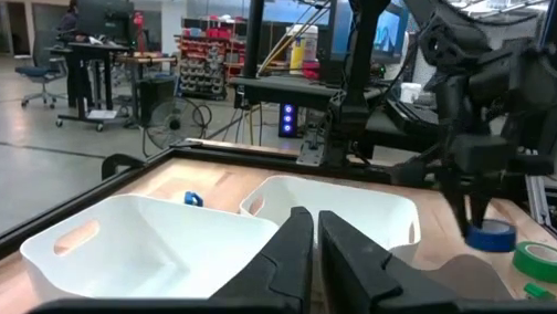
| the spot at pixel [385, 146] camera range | 85 cm. |
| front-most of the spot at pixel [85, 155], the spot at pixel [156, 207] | The spot at pixel [156, 207]. |
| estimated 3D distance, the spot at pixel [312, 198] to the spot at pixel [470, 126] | 22 cm. |
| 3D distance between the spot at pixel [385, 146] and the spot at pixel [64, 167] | 251 cm. |
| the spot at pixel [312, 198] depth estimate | 50 cm. |
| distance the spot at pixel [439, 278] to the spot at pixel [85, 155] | 299 cm. |
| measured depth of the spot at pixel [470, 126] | 41 cm. |
